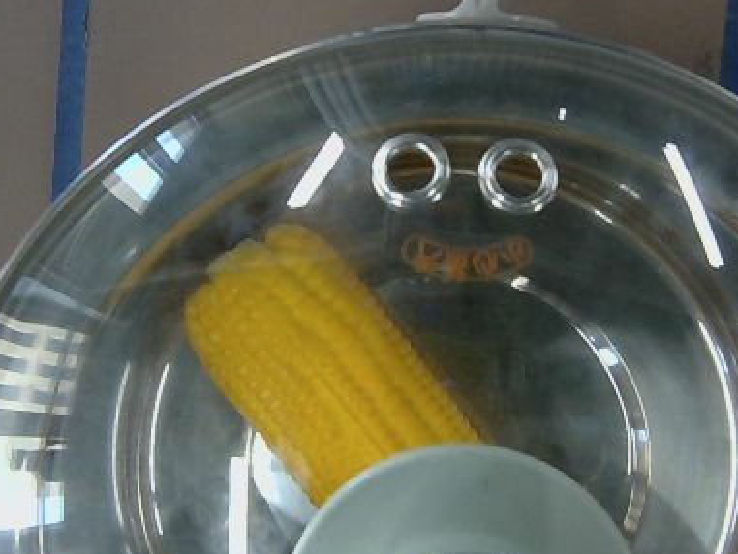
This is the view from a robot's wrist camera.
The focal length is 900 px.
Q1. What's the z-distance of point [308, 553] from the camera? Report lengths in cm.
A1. About 16.6 cm.

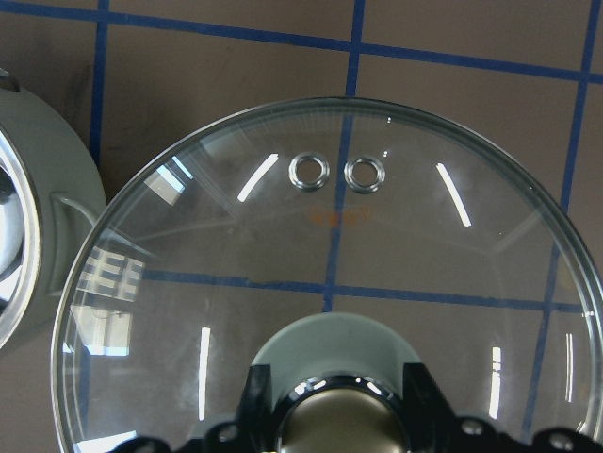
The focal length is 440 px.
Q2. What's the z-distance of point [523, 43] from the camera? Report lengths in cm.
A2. About 42.5 cm.

